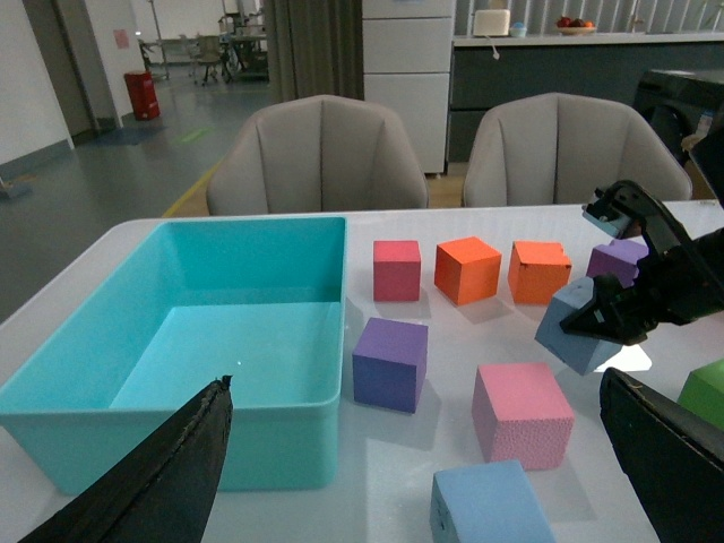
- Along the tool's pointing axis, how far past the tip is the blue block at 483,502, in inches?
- 3.6 inches
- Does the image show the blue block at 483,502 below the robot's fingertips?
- yes
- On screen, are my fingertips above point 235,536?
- yes
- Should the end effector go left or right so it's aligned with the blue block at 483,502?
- right
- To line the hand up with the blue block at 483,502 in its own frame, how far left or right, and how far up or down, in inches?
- 2.6 inches right, then 7.3 inches down
